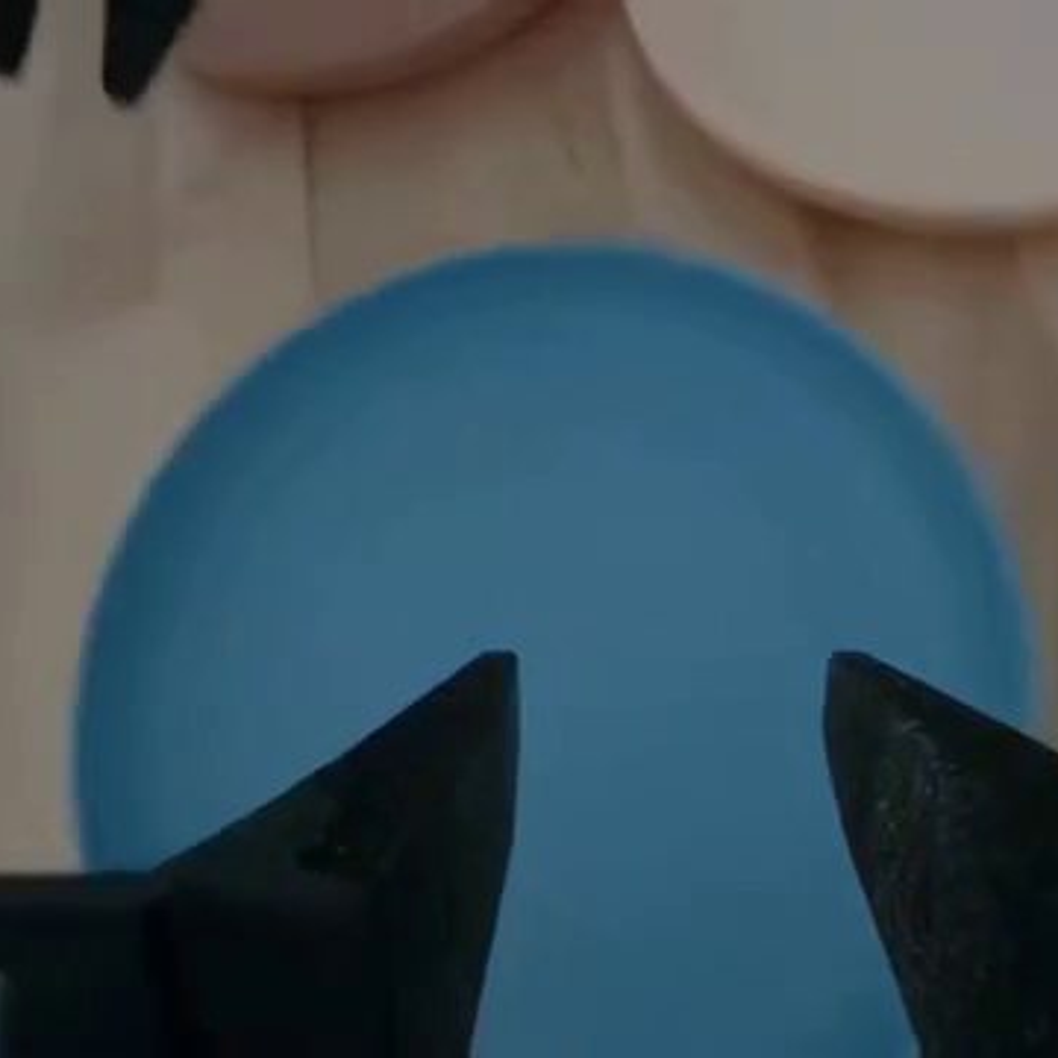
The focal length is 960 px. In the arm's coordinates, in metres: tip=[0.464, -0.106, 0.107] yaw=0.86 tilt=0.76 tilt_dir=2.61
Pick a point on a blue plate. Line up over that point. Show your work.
Blue plate: at (536, 504)
Where the gripper would land: (733, 810)
Gap right in the picture ≈ -0.043 m
Gap up in the picture ≈ 0.071 m
Picture right, in the arm's axes = (cos(yaw), sin(yaw)) = (cos(0.86), sin(0.86)) = (0.652, 0.758)
Picture up, in the arm's axes = (-sin(yaw), cos(yaw)) = (-0.758, 0.652)
Move = gap right × picture right + gap up × picture up = -0.043 × (0.652, 0.758) + 0.071 × (-0.758, 0.652) = (-0.082, 0.014) m
Goal = tip + move = (0.464, -0.106) + (-0.082, 0.014) = (0.382, -0.092) m
Distance to move = √((-0.082)² + 0.014²) = 0.083 m
Lined up to begin with (within 0.02 m)? 0.083 ≥ 0.02, so no
